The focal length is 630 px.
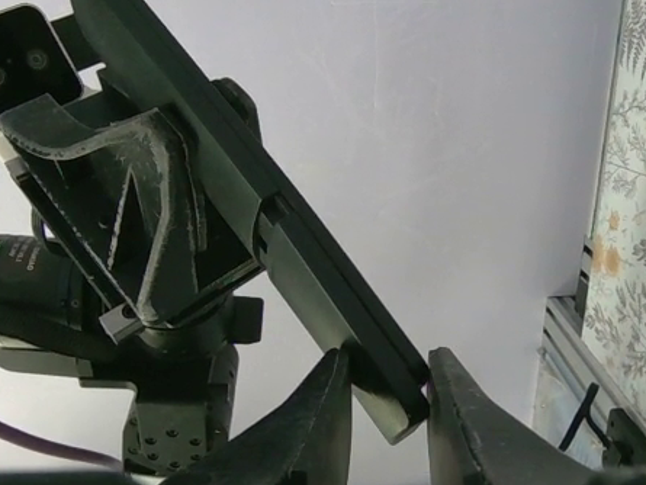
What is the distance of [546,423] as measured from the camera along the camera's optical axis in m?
0.74

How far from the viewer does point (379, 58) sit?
0.65 metres

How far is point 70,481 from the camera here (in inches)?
1.36

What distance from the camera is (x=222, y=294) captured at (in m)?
0.24

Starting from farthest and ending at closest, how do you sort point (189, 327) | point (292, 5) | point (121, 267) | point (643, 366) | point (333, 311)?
point (292, 5), point (643, 366), point (189, 327), point (121, 267), point (333, 311)

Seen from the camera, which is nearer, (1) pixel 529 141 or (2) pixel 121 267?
(2) pixel 121 267

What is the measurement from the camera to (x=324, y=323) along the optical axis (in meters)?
0.15

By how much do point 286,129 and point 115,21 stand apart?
0.50 metres

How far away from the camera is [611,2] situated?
62.2 centimetres

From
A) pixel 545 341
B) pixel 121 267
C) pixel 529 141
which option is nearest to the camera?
pixel 121 267

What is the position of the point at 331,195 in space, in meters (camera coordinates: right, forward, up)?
(0.011, 0.697, 0.051)

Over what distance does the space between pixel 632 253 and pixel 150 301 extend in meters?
0.45

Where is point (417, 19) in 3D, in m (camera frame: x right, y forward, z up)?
(0.095, 0.633, 0.222)

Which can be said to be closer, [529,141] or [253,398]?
[529,141]

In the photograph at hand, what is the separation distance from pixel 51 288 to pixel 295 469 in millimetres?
259

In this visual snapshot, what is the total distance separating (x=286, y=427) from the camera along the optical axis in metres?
0.09

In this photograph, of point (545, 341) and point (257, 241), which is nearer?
point (257, 241)

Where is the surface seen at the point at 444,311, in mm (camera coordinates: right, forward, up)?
(148, 747, -84)

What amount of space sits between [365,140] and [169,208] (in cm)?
51.3

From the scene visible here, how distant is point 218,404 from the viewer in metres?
0.35

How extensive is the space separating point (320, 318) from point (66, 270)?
192 millimetres

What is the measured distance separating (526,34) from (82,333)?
0.53 m

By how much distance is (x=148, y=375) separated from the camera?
335mm
